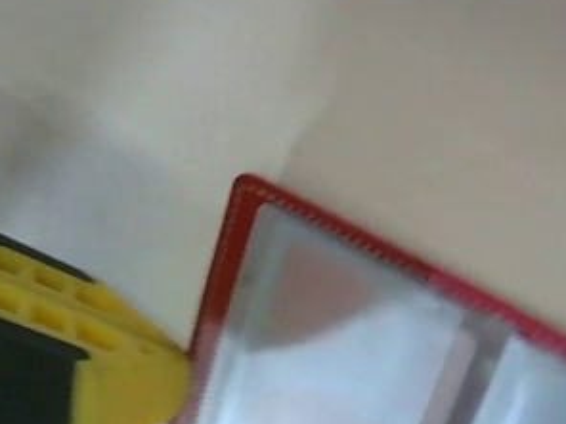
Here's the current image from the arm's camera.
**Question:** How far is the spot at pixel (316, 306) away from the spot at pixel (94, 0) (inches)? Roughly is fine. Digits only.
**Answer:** 5

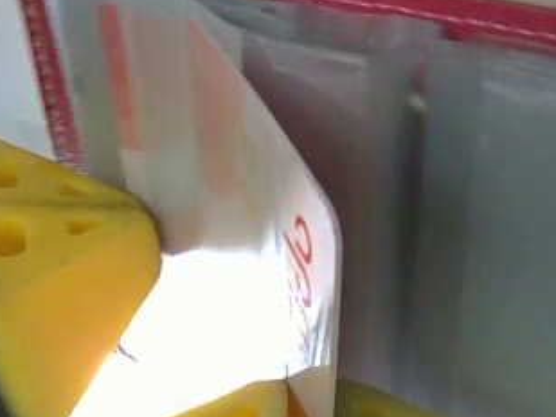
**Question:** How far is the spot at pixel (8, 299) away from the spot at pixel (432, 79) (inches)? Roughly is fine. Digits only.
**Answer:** 3

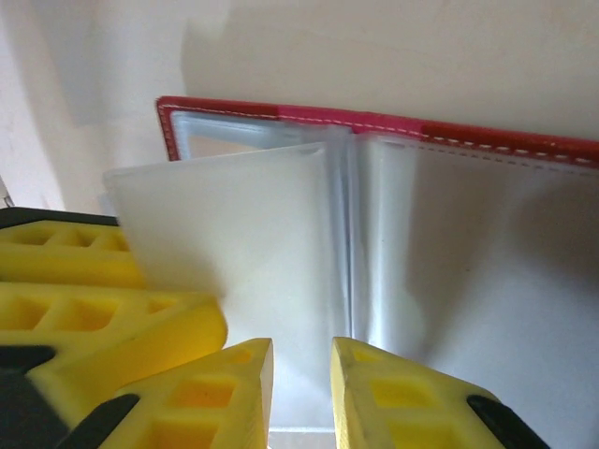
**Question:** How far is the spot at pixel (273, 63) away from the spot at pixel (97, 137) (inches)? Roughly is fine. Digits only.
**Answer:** 6

